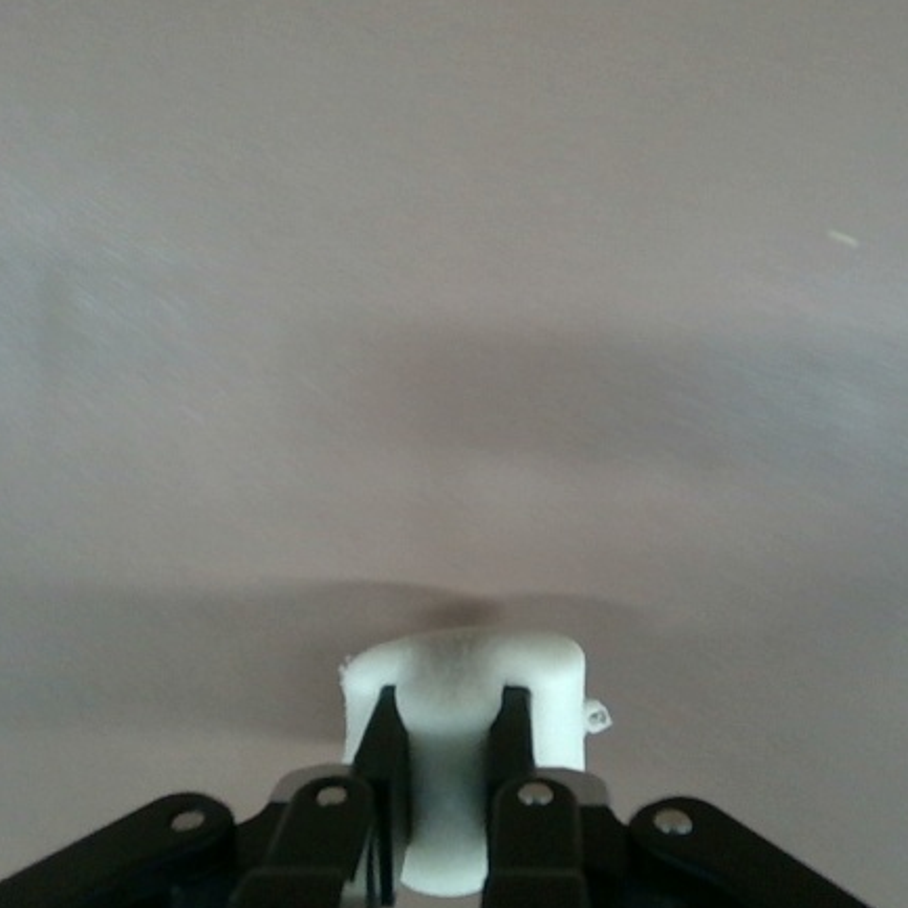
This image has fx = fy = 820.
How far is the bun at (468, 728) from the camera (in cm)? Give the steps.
Real size ~ 4.7 cm
Edges: (465, 629), (473, 891)
Size in pixels = sqrt((473 - 465)**2 + (891 - 629)**2) = 262 px
Distance from the camera = focal length * real size / size in pixels = 820 * 4.7 / 262 = 14.7 cm
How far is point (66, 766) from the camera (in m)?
0.198
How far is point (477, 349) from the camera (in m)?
0.196
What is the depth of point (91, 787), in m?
0.199
